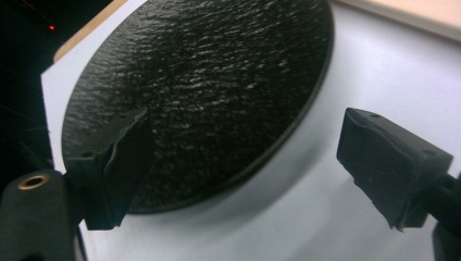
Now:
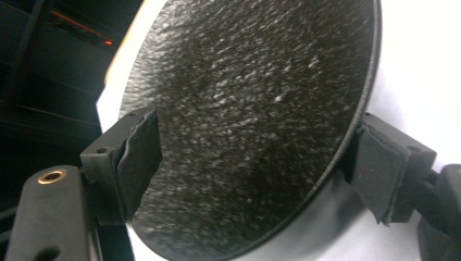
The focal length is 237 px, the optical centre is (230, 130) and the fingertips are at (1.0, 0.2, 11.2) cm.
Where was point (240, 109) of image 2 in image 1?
[215, 92]
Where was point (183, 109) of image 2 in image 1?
[155, 87]
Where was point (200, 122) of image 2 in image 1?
[172, 99]
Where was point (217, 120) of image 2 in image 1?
[191, 99]
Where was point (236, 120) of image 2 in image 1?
[209, 100]
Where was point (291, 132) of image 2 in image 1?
[259, 109]
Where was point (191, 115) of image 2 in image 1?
[164, 93]
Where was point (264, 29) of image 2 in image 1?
[245, 36]
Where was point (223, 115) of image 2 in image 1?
[197, 96]
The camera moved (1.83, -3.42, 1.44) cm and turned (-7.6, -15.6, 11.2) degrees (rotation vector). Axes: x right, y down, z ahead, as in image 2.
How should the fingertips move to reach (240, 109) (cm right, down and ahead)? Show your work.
Match in image 1: (215, 92)
Lens distortion: small
Corrected for the turn = (215, 92) rotated by (7.6, 15.6, -11.2) degrees = (270, 55)
Disparity in y = 55 − 109 = -54 px
Pixels from centre = 55 − 130 = -75 px
Depth = (focal length × move down − pixels from centre × move ahead) ÷ disparity = (237 × (-3.42) − (-75) × 1.44) ÷ (-54) = (-810.54 − (-108)) ÷ (-54) = -702.54 ÷ (-54) = 13.0 cm
Right of the camera = (x − centre x) × depth ÷ focal length = (240 − 230) × 13.0 ÷ 237 = 0.5 cm
Down from the camera = (y − centre y) × depth ÷ focal length = (109 − 130) × 13.0 ÷ 237 = -1.2 cm
From the fingertips = (right, down, depth) − fingertips = (0.5, -1.2, 13.0) − (1.0, 0.2, 11.2) = (-0.5, -1.4, 1.8) cm
Is that point where the fingertips would close? no
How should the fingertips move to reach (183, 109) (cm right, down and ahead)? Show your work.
Match in image 1: (155, 87)
Lens distortion: small
Corrected for the turn = (155, 87) rotated by (7.6, 15.6, -11.2) degrees = (211, 66)
Disparity in y = 66 − 109 = -43 px
Pixels from centre = 66 − 130 = -64 px
Depth = (focal length × move down − pixels from centre × move ahead) ÷ disparity = (237 × (-3.42) − (-64) × 1.44) ÷ (-43) = (-810.54 − (-92.16)) ÷ (-43) = -718.38 ÷ (-43) = 16.7 cm
Right of the camera = (x − centre x) × depth ÷ focal length = (183 − 230) × 16.7 ÷ 237 = -3.3 cm
Down from the camera = (y − centre y) × depth ÷ focal length = (109 − 130) × 16.7 ÷ 237 = -1.5 cm
From the fingertips = (right, down, depth) − fingertips = (-3.3, -1.5, 16.7) − (1.0, 0.2, 11.2) = (-4.3, -1.7, 5.5) cm
Is that point where the fingertips would close? no
